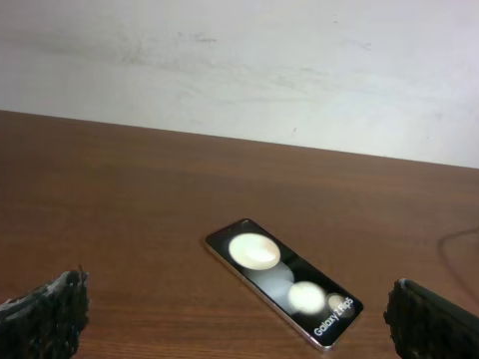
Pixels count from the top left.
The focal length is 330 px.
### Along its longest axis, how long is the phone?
About 6 in.

